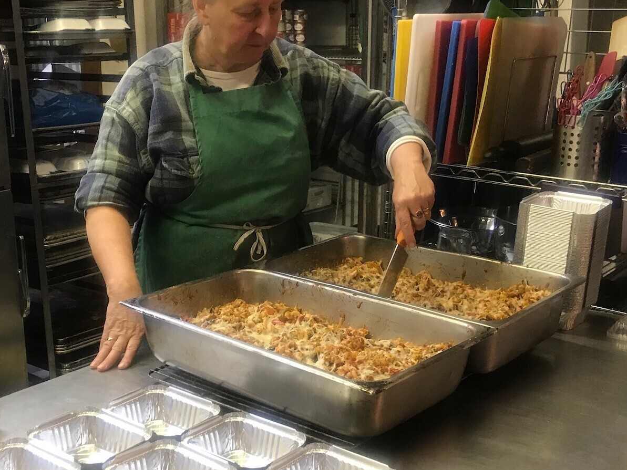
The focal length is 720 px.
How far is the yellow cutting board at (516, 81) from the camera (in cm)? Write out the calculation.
Endpoints: (508, 17), (479, 164)
Actual span ≈ 37.1 cm
Apparent span = √((508 − 479)² + (164 − 17)²) = 150 px
Depth = focal length × actual span ÷ apparent span = 720 × 37.1 ÷ 150 = 178.1 cm
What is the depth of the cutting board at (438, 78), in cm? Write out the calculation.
Endpoints: (443, 20), (429, 131)
Actual span ≈ 27.0 cm
Apparent span = √((443 − 429)² + (131 − 20)²) = 112 px
Depth = focal length × actual span ÷ apparent span = 720 × 27.0 ÷ 112 = 173.6 cm
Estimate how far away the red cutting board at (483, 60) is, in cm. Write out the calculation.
Endpoints: (492, 19), (475, 115)
Actual span ≈ 22.3 cm
Apparent span = √((492 − 475)² + (115 − 19)²) = 97 px
Depth = focal length × actual span ÷ apparent span = 720 × 22.3 ÷ 97 = 165.5 cm
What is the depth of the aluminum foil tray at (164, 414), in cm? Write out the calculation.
Endpoints: (108, 406), (220, 412)
Actual span ≈ 17.2 cm
Apparent span = √((220 − 108)² + (412 − 406)²) = 112 px
Depth = focal length × actual span ÷ apparent span = 720 × 17.2 ÷ 112 = 110.6 cm
